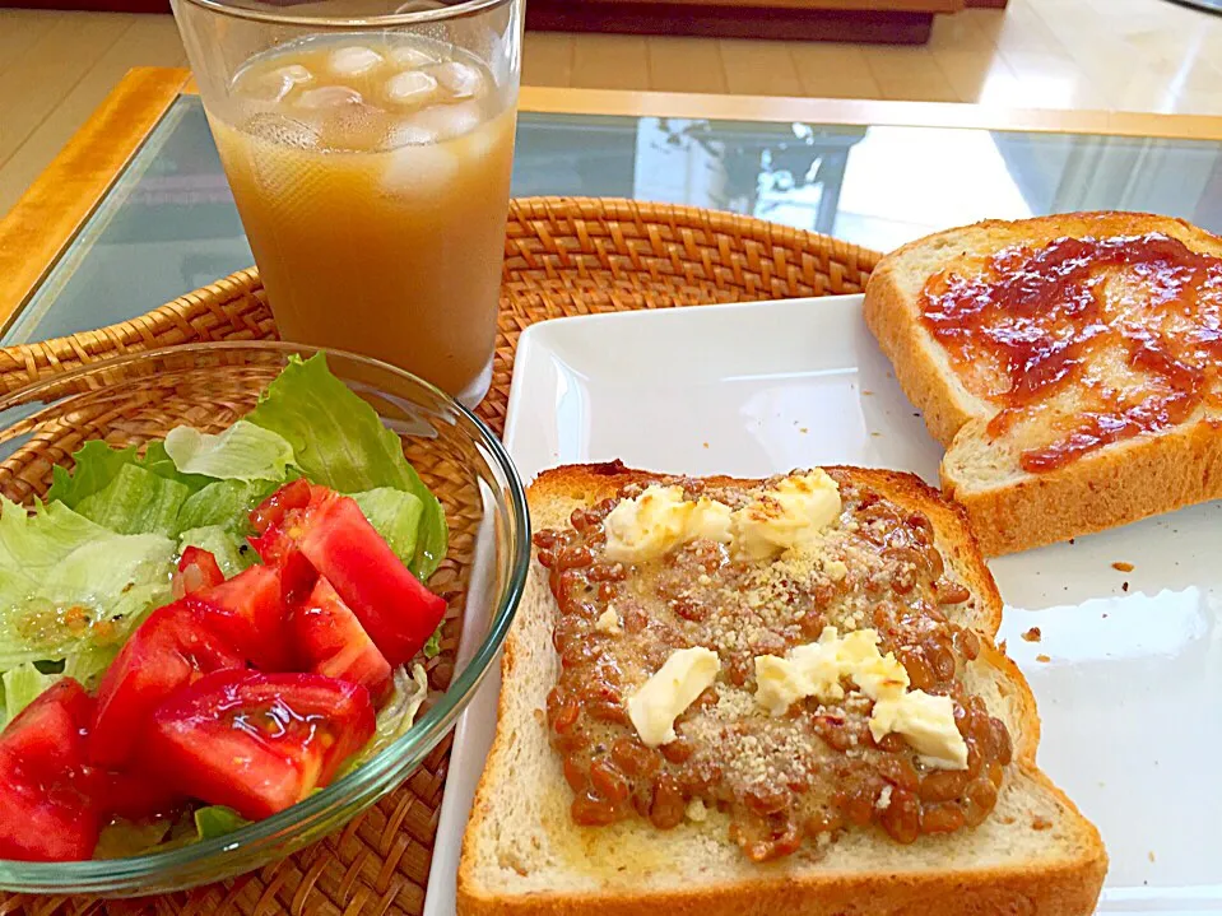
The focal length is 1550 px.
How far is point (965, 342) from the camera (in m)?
0.458
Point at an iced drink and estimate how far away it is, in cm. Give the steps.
Position in the image: (375, 198)
Edge pixels: (311, 40), (469, 401)
Size in pixels = sqrt((469 - 311)^2 + (401 - 40)^2) = 394 px
Actual size ≈ 10.1 cm
Distance = focal length * actual size / size in pixels = 1550 * 10.1 / 394 = 39.7 cm
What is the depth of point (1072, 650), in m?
0.387
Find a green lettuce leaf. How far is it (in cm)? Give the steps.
Position in the image: (348, 445)
Edge pixels: (279, 376), (445, 554)
Size in pixels = sqrt((445 - 279)^2 + (554 - 376)^2) = 243 px
Actual size ≈ 6.1 cm
Distance = focal length * actual size / size in pixels = 1550 * 6.1 / 243 = 38.9 cm
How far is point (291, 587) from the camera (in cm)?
34.5
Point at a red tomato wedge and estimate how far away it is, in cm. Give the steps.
Position in the image: (258, 738)
Edge pixels: (143, 753), (372, 720)
Size in pixels = sqrt((372 - 143)^2 + (753 - 720)^2) = 231 px
Actual size ≈ 4.7 cm
Distance = focal length * actual size / size in pixels = 1550 * 4.7 / 231 = 31.5 cm
